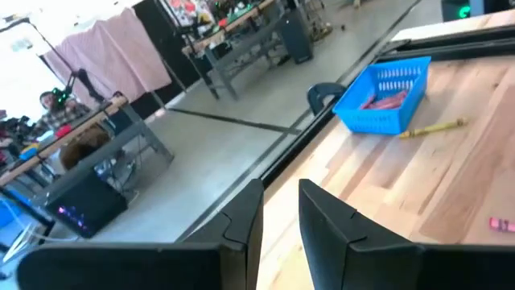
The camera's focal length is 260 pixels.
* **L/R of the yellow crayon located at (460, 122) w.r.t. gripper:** right
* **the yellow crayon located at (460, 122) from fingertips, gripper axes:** 0.276 m to the right, 0.036 m down and 0.262 m forward
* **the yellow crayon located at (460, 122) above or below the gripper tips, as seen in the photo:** above
